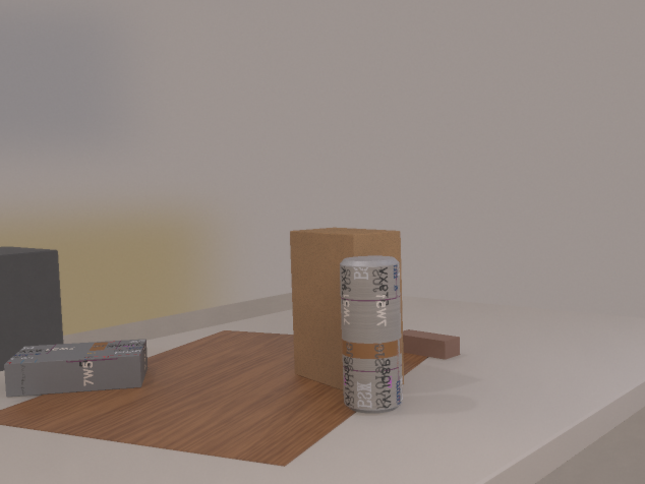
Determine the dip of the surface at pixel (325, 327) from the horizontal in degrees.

90

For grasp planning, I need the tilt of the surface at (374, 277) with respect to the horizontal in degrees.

90

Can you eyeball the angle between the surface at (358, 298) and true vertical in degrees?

0

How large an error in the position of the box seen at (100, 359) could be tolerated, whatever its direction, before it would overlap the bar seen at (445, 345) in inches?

11.2

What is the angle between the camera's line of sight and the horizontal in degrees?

5

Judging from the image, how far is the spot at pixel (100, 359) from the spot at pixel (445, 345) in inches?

14.6

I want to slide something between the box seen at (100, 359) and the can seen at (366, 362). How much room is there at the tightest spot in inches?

8.7

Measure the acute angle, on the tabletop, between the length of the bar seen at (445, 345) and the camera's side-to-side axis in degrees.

45

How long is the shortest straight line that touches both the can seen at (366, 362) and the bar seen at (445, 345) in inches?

6.4

